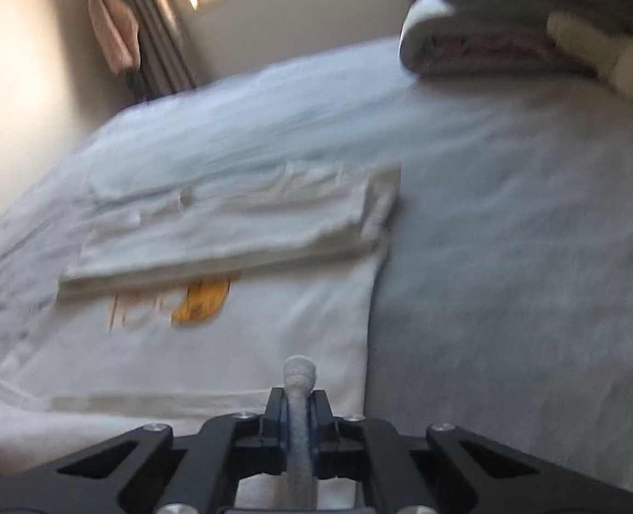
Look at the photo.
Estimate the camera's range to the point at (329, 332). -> 22.9 centimetres
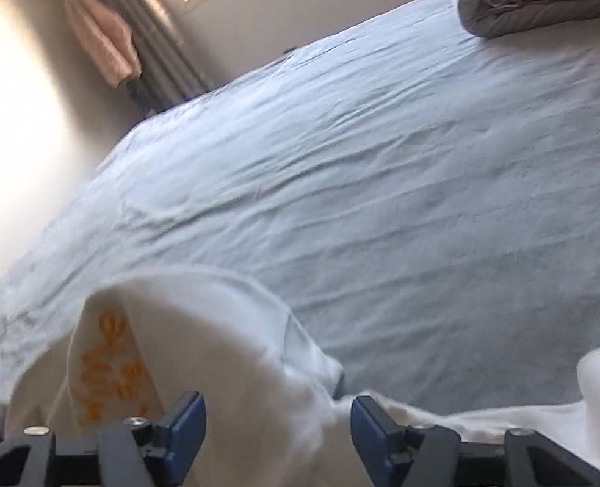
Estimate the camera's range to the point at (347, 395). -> 25.2 centimetres
